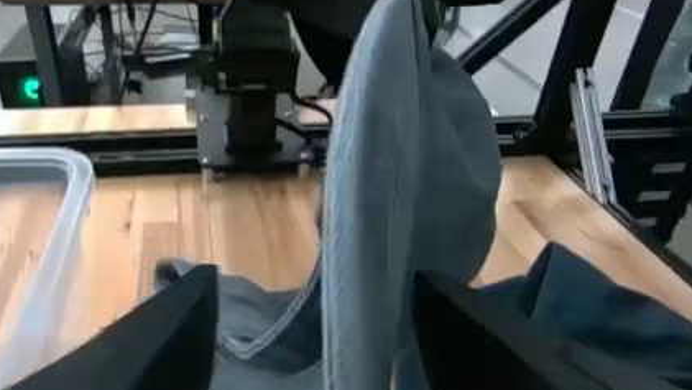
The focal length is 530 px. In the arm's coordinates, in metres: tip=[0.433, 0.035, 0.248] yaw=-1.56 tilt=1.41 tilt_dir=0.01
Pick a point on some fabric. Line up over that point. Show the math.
Fabric: pixel (567, 297)
Spot straight below the gripper: (327, 294)
Error right in the picture ≈ 0.196 m
Error up in the picture ≈ 0.215 m
Picture right, in the arm's axes = (cos(yaw), sin(yaw)) = (cos(-1.56), sin(-1.56)) = (0.011, -1.000)
Picture up, in the arm's axes = (-sin(yaw), cos(yaw)) = (1.000, 0.011)
Move = error right · picture right + error up · picture up = 0.196 · (0.011, -1.000) + 0.215 · (1.000, 0.011) = (0.217, -0.194) m
Goal = tip + move = (0.433, 0.035) + (0.217, -0.194) = (0.650, -0.159) m
Length of the move = √(0.217² + (-0.194)²) = 0.291 m
Already lined up (within 0.02 m)? 0.291 ≥ 0.02, so no
